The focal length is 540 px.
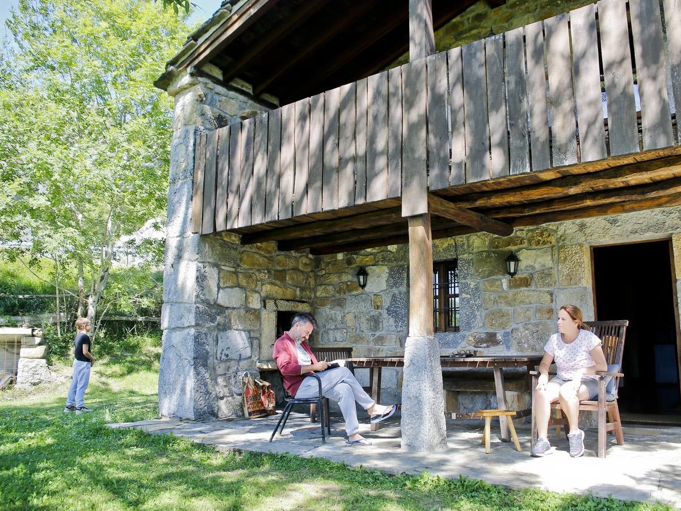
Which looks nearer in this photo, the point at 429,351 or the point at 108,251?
the point at 429,351

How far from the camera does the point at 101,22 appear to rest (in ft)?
41.1

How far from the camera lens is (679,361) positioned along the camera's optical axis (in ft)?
16.5

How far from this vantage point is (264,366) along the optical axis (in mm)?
6597

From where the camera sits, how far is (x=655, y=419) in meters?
5.64

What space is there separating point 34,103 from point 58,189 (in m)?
1.93

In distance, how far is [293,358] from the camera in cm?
455

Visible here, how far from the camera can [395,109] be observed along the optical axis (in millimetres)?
4687

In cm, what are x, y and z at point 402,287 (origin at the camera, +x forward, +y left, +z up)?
(694, -81, -41)

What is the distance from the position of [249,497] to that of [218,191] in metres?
3.75

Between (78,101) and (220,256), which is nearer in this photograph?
(220,256)

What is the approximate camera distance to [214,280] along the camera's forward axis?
6217 mm

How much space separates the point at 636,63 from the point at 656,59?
0.40 ft

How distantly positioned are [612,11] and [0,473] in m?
5.19

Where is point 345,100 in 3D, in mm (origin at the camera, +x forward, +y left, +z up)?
(5066, -46, 1461)

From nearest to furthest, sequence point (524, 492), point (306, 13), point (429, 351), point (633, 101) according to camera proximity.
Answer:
point (524, 492), point (633, 101), point (429, 351), point (306, 13)

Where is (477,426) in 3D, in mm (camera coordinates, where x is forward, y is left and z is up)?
(5334, -1370, -1704)

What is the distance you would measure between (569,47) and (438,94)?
1039 millimetres

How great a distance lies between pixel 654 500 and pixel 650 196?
270cm

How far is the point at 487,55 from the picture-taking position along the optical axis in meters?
4.26

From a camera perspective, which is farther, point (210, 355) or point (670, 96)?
point (210, 355)

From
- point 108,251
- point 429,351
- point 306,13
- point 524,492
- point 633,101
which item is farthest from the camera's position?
point 108,251

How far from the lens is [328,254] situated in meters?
7.74
